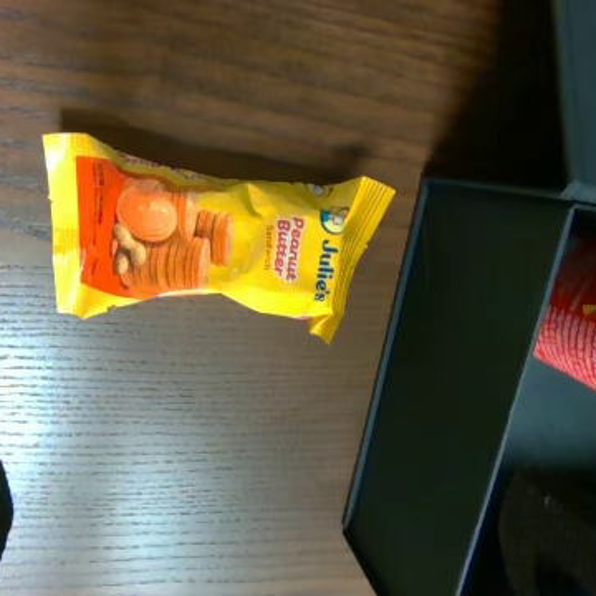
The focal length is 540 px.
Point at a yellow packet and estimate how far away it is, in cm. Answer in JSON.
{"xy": [166, 230], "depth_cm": 18.3}
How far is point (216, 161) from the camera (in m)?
0.210
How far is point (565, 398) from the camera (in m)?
0.288
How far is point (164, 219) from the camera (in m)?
0.182
